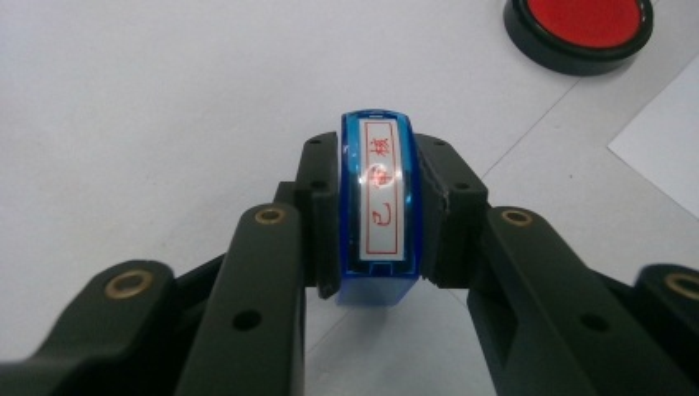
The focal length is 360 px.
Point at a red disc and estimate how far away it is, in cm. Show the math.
Position in the image: (595, 23)
Edge pixels: (539, 24), (640, 24)
Span in the image = 640 − 539 = 101 px
Real span ≈ 4.9 cm
Distance = focal length × real span / span in the image = 360 × 4.9 / 101 = 17.5 cm
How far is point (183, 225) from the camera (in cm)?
14.5
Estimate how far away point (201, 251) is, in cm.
14.2
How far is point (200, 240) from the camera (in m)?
0.14
